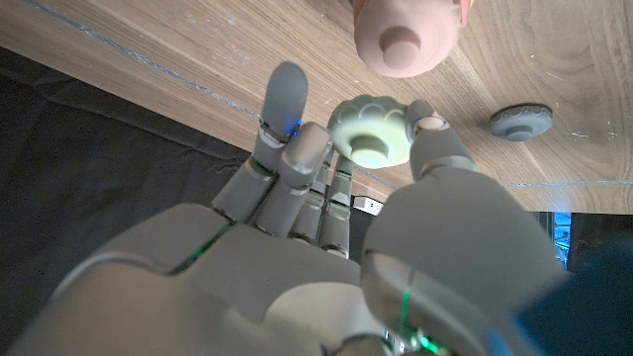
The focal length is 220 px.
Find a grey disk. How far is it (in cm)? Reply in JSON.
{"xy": [521, 122], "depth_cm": 27.3}
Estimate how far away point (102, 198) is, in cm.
49.6
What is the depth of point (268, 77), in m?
0.33
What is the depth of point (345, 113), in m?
0.13
